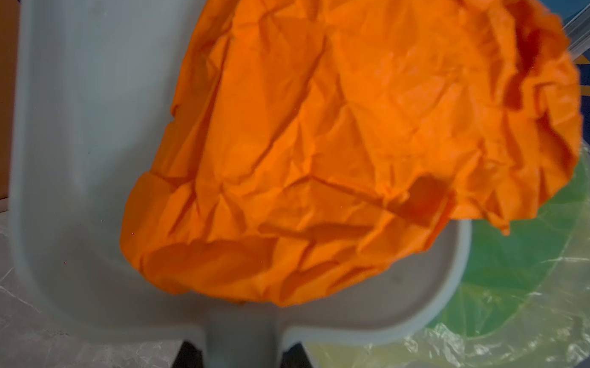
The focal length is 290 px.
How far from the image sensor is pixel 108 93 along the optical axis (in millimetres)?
82

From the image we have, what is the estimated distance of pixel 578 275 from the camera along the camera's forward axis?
0.21 m

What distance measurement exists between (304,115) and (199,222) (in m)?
0.03

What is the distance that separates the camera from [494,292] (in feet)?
0.68

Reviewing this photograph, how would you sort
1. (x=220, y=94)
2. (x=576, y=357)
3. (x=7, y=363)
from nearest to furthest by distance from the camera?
(x=220, y=94) → (x=576, y=357) → (x=7, y=363)

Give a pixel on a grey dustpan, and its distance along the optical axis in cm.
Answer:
(90, 135), 8.1 cm

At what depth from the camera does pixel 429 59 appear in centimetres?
7.0

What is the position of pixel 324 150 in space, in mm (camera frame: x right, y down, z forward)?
(6, -7, 67)

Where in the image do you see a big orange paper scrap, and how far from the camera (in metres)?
[352, 111], 0.066 metres

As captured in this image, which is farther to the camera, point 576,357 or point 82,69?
point 576,357

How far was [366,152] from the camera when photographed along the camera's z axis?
0.07 metres

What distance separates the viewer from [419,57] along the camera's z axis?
70mm

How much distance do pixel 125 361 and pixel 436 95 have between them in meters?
0.45

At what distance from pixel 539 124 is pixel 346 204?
0.05 m

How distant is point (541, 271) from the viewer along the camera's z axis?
0.700 feet

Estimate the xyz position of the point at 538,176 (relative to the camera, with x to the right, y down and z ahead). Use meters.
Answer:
(0.053, -0.002, 0.076)

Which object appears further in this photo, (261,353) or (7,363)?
(7,363)

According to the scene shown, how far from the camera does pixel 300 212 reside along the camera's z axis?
0.07m

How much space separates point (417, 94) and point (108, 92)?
8.9cm
